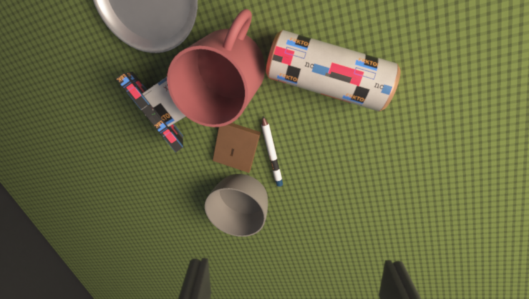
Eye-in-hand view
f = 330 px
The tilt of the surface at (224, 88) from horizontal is 0°.
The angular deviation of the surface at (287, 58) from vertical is 73°.
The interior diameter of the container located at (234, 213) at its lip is 9 cm.
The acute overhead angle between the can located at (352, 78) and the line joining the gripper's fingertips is 13°.
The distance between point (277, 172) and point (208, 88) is 15 cm.
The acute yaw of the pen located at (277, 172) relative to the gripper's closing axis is 77°.
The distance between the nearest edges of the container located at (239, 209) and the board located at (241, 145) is 1 cm.
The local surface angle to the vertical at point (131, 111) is 90°.
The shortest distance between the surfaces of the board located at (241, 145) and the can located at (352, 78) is 9 cm.
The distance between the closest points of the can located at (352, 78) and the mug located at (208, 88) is 1 cm.
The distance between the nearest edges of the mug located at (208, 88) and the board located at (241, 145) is 3 cm.
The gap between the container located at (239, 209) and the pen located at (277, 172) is 2 cm.
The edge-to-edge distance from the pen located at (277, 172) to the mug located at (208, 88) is 3 cm.
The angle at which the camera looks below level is 56°.
